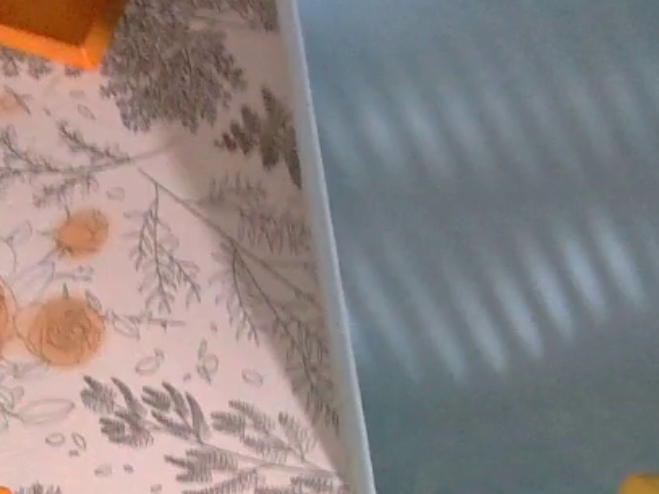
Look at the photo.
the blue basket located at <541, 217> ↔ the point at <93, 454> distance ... 192 millimetres.
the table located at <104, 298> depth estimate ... 238 millimetres.
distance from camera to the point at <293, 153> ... 259 millimetres.
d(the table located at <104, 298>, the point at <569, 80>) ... 209 millimetres.
